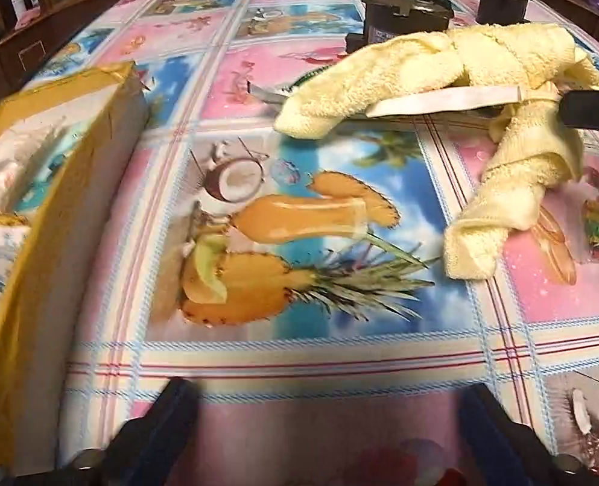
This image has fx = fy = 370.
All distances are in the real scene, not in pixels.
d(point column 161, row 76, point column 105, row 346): 23 cm.
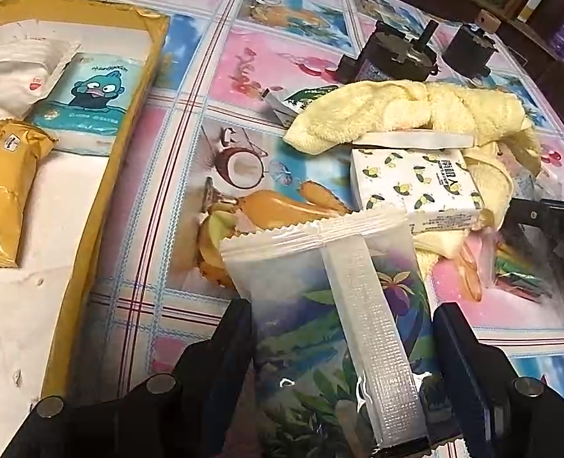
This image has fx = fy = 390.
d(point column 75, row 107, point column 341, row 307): 18 cm.
